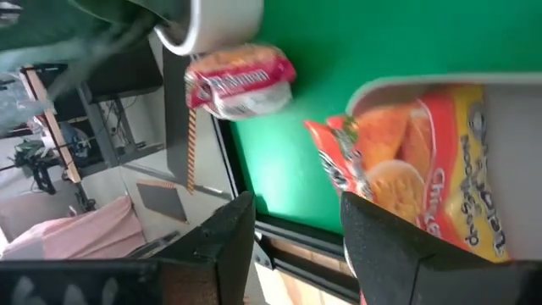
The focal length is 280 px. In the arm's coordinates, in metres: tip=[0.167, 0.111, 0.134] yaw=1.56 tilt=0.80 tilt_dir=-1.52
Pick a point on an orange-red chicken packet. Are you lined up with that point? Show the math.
Orange-red chicken packet: pixel (406, 161)
Where the gripper would land, going straight down: (346, 175)
Offset right in the picture: about 0.017 m
Offset up in the picture: about 0.005 m
Picture right, in the arm's axes = (cos(yaw), sin(yaw)) = (cos(1.56), sin(1.56)) = (0.011, 1.000)
Picture up, in the arm's axes = (-sin(yaw), cos(yaw)) = (-1.000, 0.011)
Move = offset right * picture right + offset up * picture up = 0.017 * (0.011, 1.000) + 0.005 * (-1.000, 0.011) = (-0.005, 0.017) m
Goal = tip + move = (0.167, 0.111) + (-0.005, 0.017) = (0.162, 0.128) m
Distance to move = sqrt((-0.005)^2 + 0.017^2) = 0.018 m
Lined up (within 0.02 m)? 0.018 < 0.02, so yes
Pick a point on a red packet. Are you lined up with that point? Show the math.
Red packet: pixel (239, 80)
Where the gripper would land, going straight down: (346, 175)
Offset right in the picture: about -0.122 m
Offset up in the picture: about 0.031 m
Picture right, in the arm's axes = (cos(yaw), sin(yaw)) = (cos(1.56), sin(1.56)) = (0.011, 1.000)
Picture up, in the arm's axes = (-sin(yaw), cos(yaw)) = (-1.000, 0.011)
Move = offset right * picture right + offset up * picture up = -0.122 * (0.011, 1.000) + 0.031 * (-1.000, 0.011) = (-0.032, -0.122) m
Goal = tip + move = (0.167, 0.111) + (-0.032, -0.122) = (0.135, -0.011) m
Distance to move = sqrt((-0.032)^2 + (-0.122)^2) = 0.126 m
Lined up (within 0.02 m)? 0.126 >= 0.02, so no
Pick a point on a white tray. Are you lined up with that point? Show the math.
White tray: pixel (508, 94)
Where the gripper would land, going straight down: (346, 175)
Offset right in the picture: about 0.040 m
Offset up in the picture: about 0.030 m
Picture right, in the arm's axes = (cos(yaw), sin(yaw)) = (cos(1.56), sin(1.56)) = (0.011, 1.000)
Picture up, in the arm's axes = (-sin(yaw), cos(yaw)) = (-1.000, 0.011)
Move = offset right * picture right + offset up * picture up = 0.040 * (0.011, 1.000) + 0.030 * (-1.000, 0.011) = (-0.030, 0.040) m
Goal = tip + move = (0.167, 0.111) + (-0.030, 0.040) = (0.137, 0.151) m
Distance to move = sqrt((-0.030)^2 + 0.040^2) = 0.050 m
Lined up (within 0.02 m)? 0.050 >= 0.02, so no
